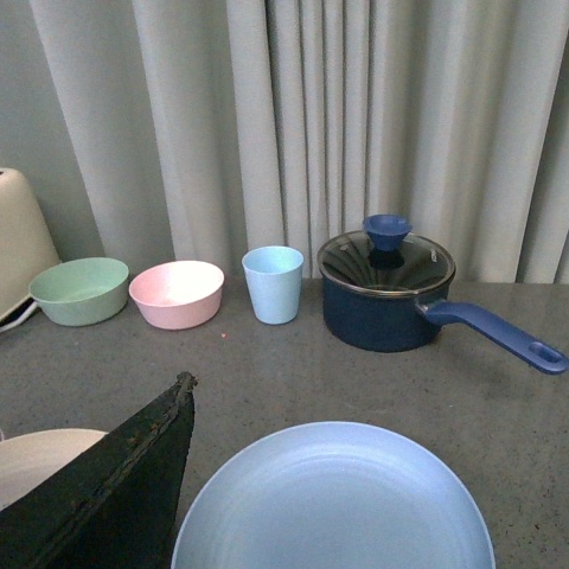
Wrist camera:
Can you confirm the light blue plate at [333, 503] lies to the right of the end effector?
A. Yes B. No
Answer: B
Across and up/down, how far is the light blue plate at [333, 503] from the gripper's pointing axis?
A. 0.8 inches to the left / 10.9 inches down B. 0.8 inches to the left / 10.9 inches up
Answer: A
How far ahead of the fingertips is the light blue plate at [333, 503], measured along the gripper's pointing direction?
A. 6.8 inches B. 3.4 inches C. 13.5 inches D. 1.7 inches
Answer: A
